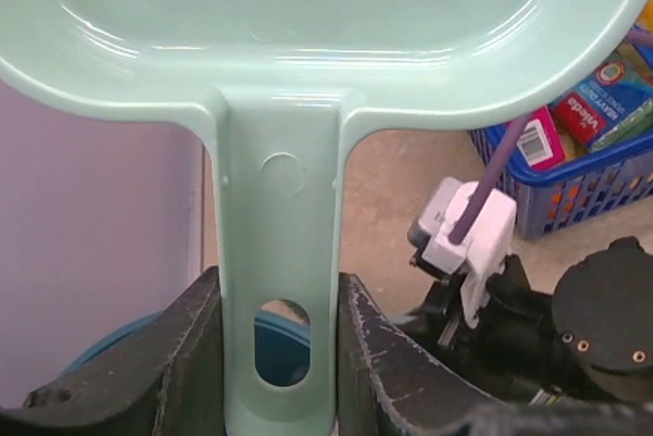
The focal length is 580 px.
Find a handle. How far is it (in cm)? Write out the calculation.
Position in the image: (278, 156)
Opposite edges: (221, 275), (336, 280)
Apparent size = √((336 − 221)² + (280 − 275)²) = 115 px
Real size ≈ 2.5 cm
Depth = focal length × real size / apparent size = 580 × 2.5 / 115 = 12.6 cm
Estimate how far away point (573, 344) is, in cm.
25.6
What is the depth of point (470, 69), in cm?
13.2
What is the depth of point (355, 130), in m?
0.114
